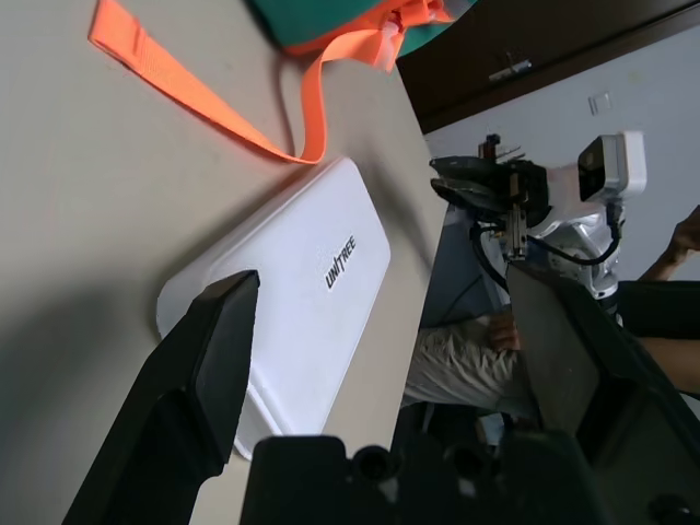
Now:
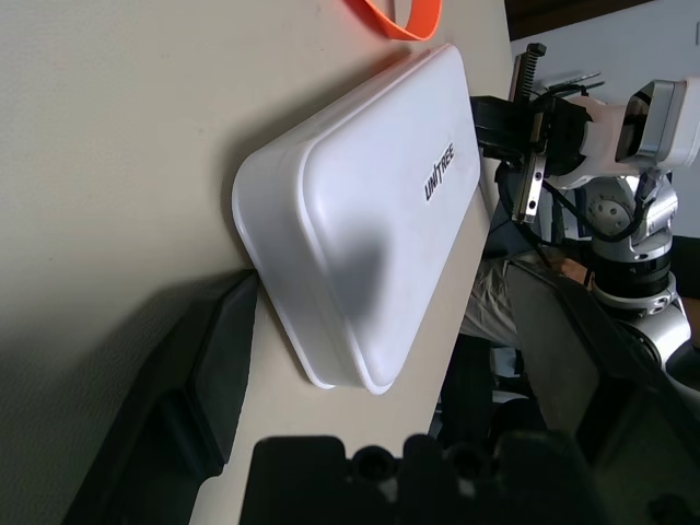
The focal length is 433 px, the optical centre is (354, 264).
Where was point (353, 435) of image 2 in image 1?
hidden
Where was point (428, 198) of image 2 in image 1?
[330, 286]
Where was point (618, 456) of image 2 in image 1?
on the gripper
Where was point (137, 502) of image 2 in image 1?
on the gripper
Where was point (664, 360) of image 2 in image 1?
hidden
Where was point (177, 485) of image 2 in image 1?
on the gripper
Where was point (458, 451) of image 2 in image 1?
on the gripper
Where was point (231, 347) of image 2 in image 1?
on the gripper
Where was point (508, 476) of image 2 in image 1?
on the gripper
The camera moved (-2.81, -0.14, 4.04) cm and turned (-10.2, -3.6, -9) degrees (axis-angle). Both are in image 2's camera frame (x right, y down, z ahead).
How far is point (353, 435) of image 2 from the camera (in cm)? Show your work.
Match in image 1: hidden, so can't triangulate
Depth by eye ≈ 20.0 cm
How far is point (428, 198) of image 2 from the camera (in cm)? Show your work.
Match in image 1: (330, 286)
Lens distortion: small
With the camera's turn undone = (330, 286) rotated by (10.2, 3.6, 9) degrees = (360, 207)
Shift in x = 360 − 428 = -68 px
Pixels from centre = 360 − 354 = 6 px
Depth = (focal length × move right − pixels from centre × move ahead) / shift = (433 × (-2.81) − 6 × 4.04) / (-68) = (-1216.73 − 24.24) / (-68) = -1240.97 / (-68) = 18.2 cm
